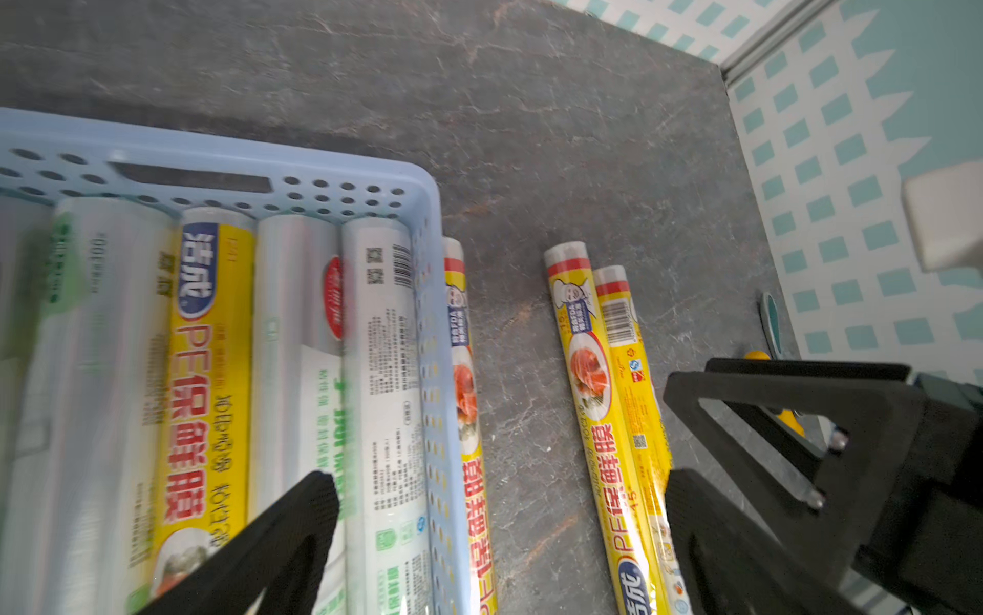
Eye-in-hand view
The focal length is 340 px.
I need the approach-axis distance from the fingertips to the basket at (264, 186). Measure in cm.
14.3
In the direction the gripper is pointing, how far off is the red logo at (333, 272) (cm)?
14.1
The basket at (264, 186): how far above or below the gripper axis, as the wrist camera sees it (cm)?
up: 5.2
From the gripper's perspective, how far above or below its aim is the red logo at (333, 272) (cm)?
up: 0.3
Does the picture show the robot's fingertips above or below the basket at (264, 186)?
below
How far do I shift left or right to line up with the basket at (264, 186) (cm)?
left: 13.4
